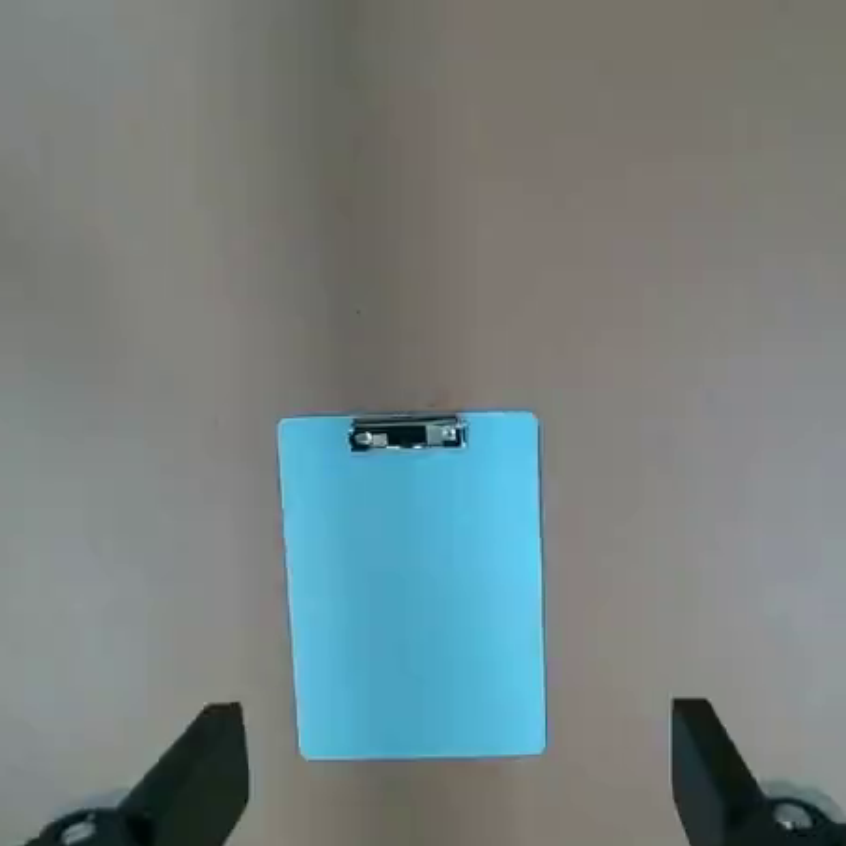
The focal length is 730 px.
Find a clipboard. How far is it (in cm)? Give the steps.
Position in the image: (409, 508)
Edges: (408, 415), (417, 757)
Span in pixels = √((417 − 408)² + (757 − 415)²) = 342 px
Actual span ≈ 30.6 cm
Depth = focal length × actual span ÷ span in pixels = 730 × 30.6 ÷ 342 = 65.3 cm
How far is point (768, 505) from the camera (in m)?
0.62
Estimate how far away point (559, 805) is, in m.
0.65
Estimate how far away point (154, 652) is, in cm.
63.8
